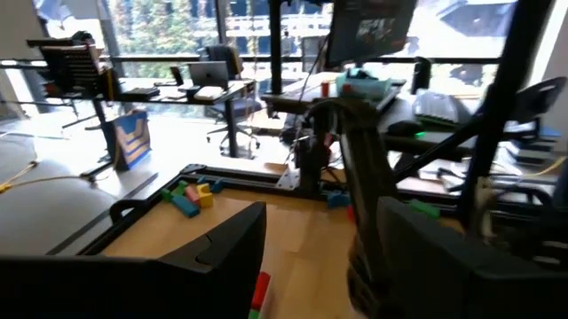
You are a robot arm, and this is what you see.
[INFO] viewer distance to pixel (213, 23): 3.21 m.
[INFO] proximity winner pixel (41, 73) vs pixel (190, 150): Pixel (41, 73).
[INFO] range to pixel (68, 230): 2.03 m.
[INFO] pixel (449, 35) z distance from camera: 2.97 m.
[INFO] pixel (287, 175) distance from lens: 0.80 m.
[INFO] lens-to-pixel (91, 211) distance: 2.24 m.
